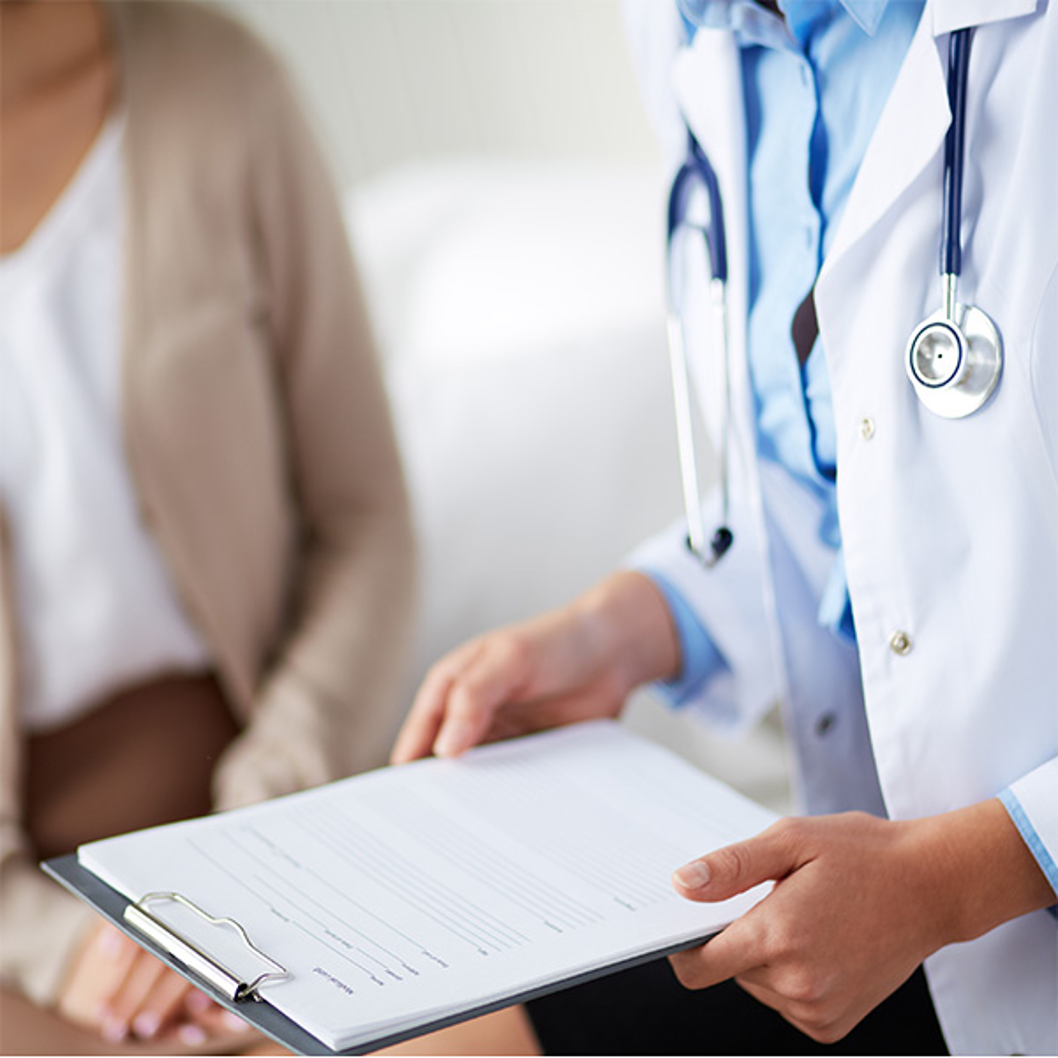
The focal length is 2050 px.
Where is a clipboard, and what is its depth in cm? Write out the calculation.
Location: (247, 991)
Edges: (41, 864), (707, 938)
Apparent size = sqrt((707 - 41)^2 + (938 - 864)^2) = 670 px
Physical size: about 24.6 cm
Distance from the camera = focal length * physical size / apparent size = 2050 * 24.6 / 670 = 75.3 cm
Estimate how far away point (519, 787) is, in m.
0.90
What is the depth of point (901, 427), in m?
0.83
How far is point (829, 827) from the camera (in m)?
0.80
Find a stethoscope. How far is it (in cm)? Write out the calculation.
Location: (930, 351)
Edges: (676, 431), (961, 219)
Apparent size = sqrt((961 - 676)^2 + (431 - 219)^2) = 355 px
Physical size: about 14.1 cm
Distance from the camera = focal length * physical size / apparent size = 2050 * 14.1 / 355 = 81.4 cm
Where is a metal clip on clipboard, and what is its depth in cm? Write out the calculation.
Location: (196, 951)
Edges: (129, 905), (281, 979)
Apparent size = sqrt((281 - 129)^2 + (979 - 905)^2) = 169 px
Physical size: about 6.2 cm
Distance from the camera = focal length * physical size / apparent size = 2050 * 6.2 / 169 = 75.2 cm
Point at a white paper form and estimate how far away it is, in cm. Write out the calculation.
Location: (450, 875)
Edges: (90, 870), (773, 817)
Apparent size = sqrt((773 - 90)^2 + (870 - 817)^2) = 685 px
Physical size: about 27.5 cm
Distance from the camera = focal length * physical size / apparent size = 2050 * 27.5 / 685 = 82.3 cm
